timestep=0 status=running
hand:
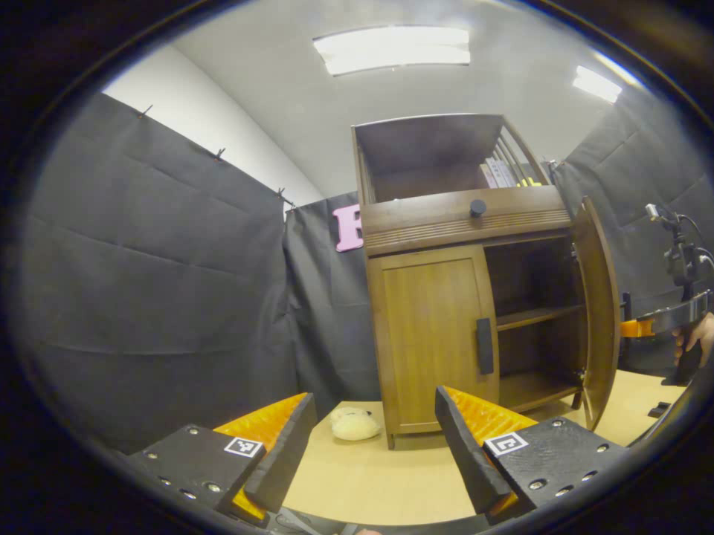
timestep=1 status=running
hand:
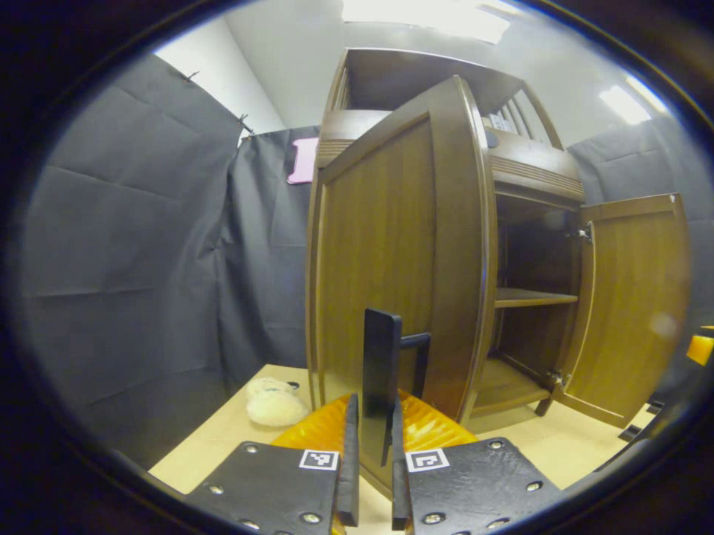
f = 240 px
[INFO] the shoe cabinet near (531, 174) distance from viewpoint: 344 mm
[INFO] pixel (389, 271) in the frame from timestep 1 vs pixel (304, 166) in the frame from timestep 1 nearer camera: Pixel (389, 271) in the frame from timestep 1
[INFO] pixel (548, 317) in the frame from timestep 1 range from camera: 440 mm
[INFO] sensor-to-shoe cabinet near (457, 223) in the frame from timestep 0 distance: 580 mm
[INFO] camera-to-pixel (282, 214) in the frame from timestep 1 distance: 1070 mm
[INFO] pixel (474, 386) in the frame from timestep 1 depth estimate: 122 mm
